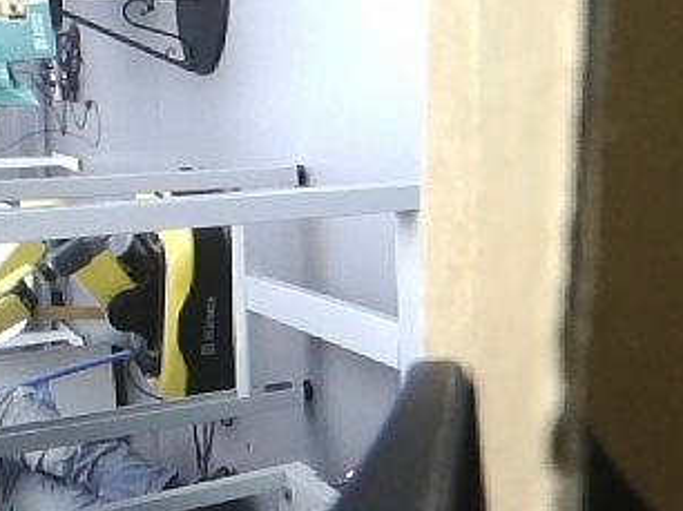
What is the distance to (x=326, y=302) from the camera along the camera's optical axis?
2379mm

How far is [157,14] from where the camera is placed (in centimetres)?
334.2

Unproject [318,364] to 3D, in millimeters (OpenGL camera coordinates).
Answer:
(-52, -255, -2660)

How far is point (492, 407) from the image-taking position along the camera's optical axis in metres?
0.104

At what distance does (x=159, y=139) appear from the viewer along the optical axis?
339.1 centimetres

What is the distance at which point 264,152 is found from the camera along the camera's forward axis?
275.2 centimetres

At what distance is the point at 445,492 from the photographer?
9.0 cm

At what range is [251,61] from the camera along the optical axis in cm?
276.8

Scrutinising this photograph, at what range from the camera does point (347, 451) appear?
100.75 inches

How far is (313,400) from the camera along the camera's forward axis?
8.871 ft

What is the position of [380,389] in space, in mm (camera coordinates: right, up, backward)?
(85, -283, -2387)

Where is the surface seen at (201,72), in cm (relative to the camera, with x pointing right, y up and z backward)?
(-37.4, 49.5, -301.6)
